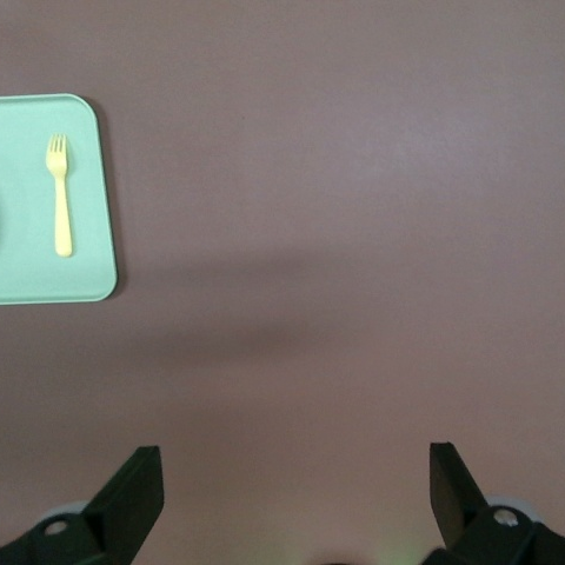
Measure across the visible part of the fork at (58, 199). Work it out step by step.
Actual size ≈ 15.5 cm
Edge pixels: (55, 134), (61, 255)
Size in pixels = √((61 − 55)² + (255 − 134)²) = 121 px
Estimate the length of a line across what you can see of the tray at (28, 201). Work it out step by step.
Actual size ≈ 26.9 cm
Edge pixels: (25, 96), (32, 302)
Size in pixels = √((32 − 25)² + (302 − 96)²) = 206 px
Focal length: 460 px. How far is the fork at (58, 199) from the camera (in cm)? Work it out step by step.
Depth = focal length × actual size ÷ size in pixels = 460 × 15.5 ÷ 121 = 58.9 cm
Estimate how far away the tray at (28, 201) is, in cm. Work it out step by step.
Depth = focal length × actual size ÷ size in pixels = 460 × 26.9 ÷ 206 = 60.1 cm
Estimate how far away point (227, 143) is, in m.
0.571
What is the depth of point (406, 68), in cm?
54.4
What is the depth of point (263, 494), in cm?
67.6
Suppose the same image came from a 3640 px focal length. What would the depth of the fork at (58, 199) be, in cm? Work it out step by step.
Depth = focal length × actual size ÷ size in pixels = 3640 × 15.5 ÷ 121 = 466.3 cm
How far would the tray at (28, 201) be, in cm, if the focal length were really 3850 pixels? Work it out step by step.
Depth = focal length × actual size ÷ size in pixels = 3850 × 26.9 ÷ 206 = 502.7 cm
